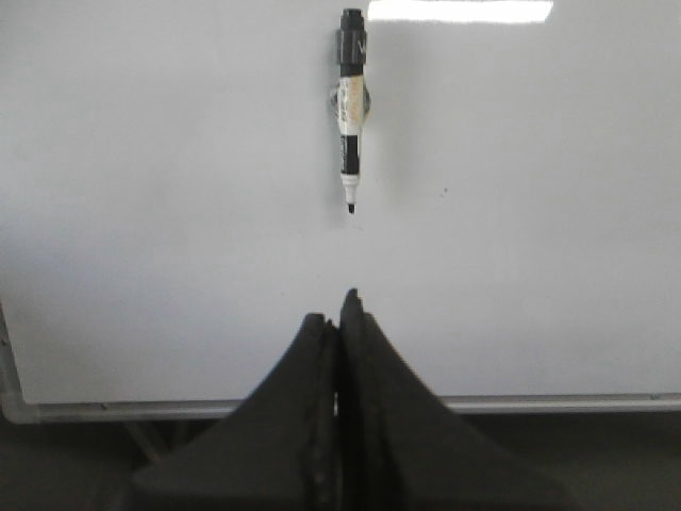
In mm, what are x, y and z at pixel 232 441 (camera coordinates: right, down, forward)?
(-14, 27, 68)

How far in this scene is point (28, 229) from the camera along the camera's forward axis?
1.338ft

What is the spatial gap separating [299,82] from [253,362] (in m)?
0.237

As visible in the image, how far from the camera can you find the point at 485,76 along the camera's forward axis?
38.1 centimetres

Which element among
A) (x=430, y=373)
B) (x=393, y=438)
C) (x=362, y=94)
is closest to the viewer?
(x=393, y=438)

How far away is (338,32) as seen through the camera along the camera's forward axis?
0.365 m

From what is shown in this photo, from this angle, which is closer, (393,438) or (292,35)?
(393,438)

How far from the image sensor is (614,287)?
436mm

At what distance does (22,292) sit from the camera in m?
0.425

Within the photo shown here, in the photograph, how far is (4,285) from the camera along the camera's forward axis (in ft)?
1.388

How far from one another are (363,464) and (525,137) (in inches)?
14.28

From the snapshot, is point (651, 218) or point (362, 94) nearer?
point (362, 94)

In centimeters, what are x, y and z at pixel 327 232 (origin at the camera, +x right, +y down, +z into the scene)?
(-1.1, 0.1, 41.6)

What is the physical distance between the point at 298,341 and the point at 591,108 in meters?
0.360

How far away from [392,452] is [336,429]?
0.083ft

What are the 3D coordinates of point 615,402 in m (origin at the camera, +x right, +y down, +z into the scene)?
(0.244, 0.152, 0.468)

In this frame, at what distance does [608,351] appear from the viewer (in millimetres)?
454

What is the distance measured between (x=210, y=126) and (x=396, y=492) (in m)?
0.358

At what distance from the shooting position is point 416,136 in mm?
394

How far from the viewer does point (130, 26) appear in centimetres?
36.2

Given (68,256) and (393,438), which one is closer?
(393,438)

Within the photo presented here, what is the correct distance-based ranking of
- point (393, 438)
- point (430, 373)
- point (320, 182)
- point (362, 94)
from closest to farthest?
point (393, 438)
point (362, 94)
point (320, 182)
point (430, 373)

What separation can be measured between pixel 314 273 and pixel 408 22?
0.661 ft
